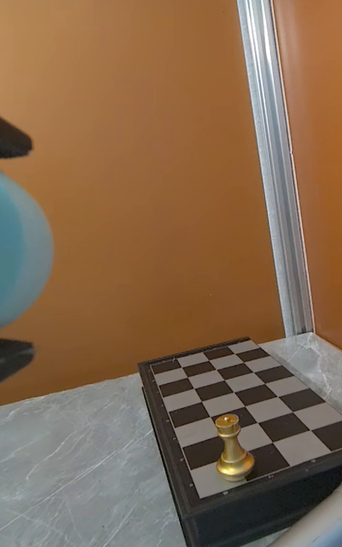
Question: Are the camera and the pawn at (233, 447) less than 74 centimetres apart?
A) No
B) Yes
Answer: B

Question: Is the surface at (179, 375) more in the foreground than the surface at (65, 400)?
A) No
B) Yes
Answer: B

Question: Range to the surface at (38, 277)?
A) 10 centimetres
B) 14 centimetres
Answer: A

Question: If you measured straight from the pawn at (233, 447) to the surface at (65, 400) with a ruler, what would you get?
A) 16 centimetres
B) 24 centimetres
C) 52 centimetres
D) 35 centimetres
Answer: D

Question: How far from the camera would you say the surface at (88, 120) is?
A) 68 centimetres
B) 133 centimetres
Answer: A

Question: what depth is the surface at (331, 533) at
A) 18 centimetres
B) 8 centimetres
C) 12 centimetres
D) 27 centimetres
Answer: D

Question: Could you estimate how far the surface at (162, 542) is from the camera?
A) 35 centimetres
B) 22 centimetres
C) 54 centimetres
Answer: A

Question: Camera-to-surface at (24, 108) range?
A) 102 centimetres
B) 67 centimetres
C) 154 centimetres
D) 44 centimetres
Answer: B

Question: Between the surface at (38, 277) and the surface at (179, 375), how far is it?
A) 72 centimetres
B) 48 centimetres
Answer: B

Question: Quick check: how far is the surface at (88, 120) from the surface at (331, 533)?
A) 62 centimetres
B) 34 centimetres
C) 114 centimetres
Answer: A

